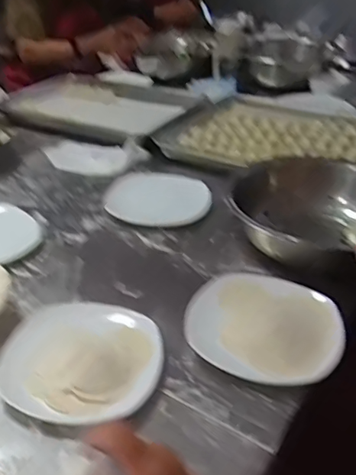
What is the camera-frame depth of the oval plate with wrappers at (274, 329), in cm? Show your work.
Opposite edges: (185, 309), (342, 356)
Real size across the line of sight: about 20.6 cm
Size in the image = sqrt((342 - 185)^2 + (356 - 309)^2) = 164 px
Focal length: about 500 px
Depth = focal length * real size / size in the image = 500 * 20.6 / 164 = 62.8 cm
